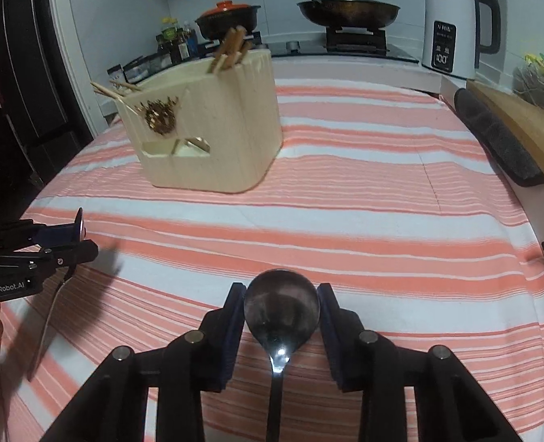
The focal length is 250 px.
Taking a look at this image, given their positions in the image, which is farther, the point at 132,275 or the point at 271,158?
the point at 271,158

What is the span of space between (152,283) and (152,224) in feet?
0.252

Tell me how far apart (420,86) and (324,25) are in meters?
0.379

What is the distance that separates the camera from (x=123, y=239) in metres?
0.236

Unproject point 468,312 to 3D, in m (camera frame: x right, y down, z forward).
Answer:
(0.140, 0.065, 0.126)

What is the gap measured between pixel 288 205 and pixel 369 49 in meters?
0.641

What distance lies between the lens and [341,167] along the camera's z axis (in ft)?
0.844

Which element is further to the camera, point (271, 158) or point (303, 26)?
point (303, 26)

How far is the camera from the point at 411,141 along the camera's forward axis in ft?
0.910

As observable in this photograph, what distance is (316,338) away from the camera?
144mm

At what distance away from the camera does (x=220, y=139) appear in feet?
0.694

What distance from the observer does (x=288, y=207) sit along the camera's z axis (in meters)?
0.228

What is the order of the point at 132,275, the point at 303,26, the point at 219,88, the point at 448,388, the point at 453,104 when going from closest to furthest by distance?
1. the point at 448,388
2. the point at 219,88
3. the point at 132,275
4. the point at 453,104
5. the point at 303,26

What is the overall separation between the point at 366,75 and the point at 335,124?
9.19 inches

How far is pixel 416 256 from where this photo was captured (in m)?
0.168

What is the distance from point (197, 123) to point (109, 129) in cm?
56.7

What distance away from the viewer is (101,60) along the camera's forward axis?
1.967 ft

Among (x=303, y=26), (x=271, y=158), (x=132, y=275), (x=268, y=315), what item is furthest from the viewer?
(x=303, y=26)

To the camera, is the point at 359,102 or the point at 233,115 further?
the point at 359,102

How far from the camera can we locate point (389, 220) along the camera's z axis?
7.73 inches

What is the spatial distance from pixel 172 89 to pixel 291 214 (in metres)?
0.155

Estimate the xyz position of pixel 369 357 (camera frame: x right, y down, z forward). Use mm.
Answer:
(30, 43, 65)

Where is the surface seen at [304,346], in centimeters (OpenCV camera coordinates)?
(2.0, 7.9, 14.2)
